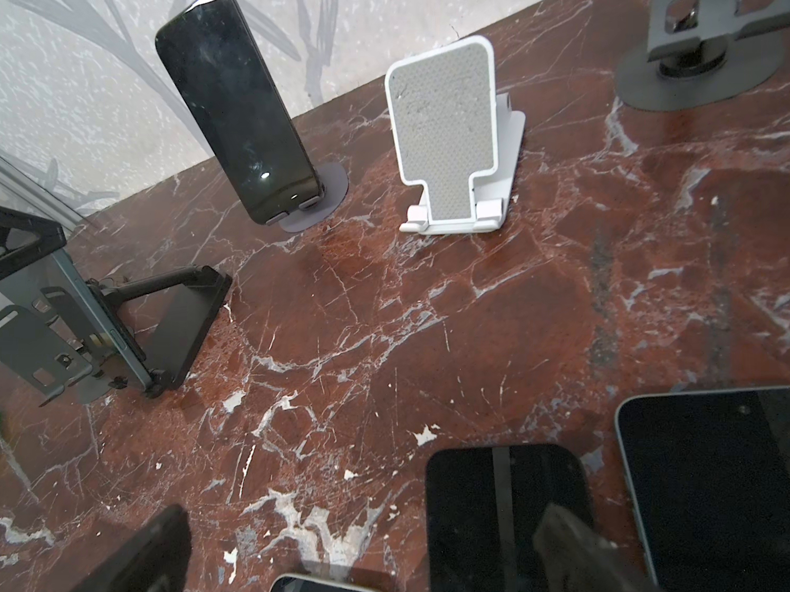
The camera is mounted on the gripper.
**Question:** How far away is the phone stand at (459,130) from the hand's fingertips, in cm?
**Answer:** 20.7 cm.

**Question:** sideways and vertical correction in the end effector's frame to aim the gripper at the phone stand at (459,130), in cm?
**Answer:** Right: 6.3 cm / up: 8.6 cm.

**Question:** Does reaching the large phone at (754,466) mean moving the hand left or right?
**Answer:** Right.

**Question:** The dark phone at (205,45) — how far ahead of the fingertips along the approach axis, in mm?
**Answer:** 255 mm.

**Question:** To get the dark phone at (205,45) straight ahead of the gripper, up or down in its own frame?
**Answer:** Up.

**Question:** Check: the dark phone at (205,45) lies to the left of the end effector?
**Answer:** Yes.

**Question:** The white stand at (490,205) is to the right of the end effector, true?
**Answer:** Yes.

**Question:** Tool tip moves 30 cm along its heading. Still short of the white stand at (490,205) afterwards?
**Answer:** No.

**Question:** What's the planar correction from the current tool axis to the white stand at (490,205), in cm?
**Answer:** Right: 8.8 cm / up: 4.5 cm.

